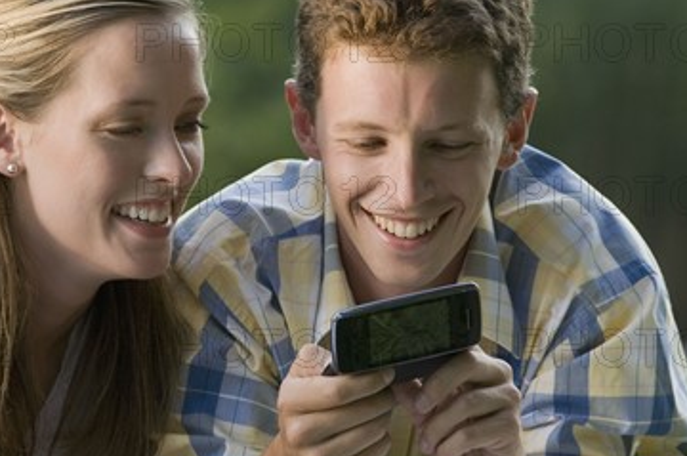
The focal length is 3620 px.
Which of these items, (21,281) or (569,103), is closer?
(21,281)

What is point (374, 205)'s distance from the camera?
703 centimetres

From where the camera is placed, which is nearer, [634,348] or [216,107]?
[634,348]

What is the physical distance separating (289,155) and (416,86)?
1925 centimetres

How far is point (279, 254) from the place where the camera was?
25.1 feet

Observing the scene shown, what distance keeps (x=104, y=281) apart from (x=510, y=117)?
89 centimetres

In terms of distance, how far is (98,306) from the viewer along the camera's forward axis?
7.75m

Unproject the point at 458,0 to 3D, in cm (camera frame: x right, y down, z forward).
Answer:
(23, -45, 711)

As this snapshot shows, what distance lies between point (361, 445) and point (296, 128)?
131 centimetres

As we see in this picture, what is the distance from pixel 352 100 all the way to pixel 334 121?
0.09m

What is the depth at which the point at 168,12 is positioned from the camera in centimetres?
734

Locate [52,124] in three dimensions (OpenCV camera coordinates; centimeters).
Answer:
(-57, -20, 709)

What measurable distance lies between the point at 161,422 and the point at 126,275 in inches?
22.1

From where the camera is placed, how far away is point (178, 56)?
712 cm

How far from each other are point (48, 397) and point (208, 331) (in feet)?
1.20

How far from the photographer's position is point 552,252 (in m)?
7.60

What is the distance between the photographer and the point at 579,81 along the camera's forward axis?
89.7ft

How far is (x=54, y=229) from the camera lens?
7173mm

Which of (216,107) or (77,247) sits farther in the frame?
(216,107)

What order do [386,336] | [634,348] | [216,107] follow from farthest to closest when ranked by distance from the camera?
1. [216,107]
2. [634,348]
3. [386,336]

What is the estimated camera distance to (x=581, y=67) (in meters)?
27.4

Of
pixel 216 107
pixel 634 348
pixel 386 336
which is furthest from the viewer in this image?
pixel 216 107

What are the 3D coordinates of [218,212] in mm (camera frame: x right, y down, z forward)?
(-266, -32, 7698)
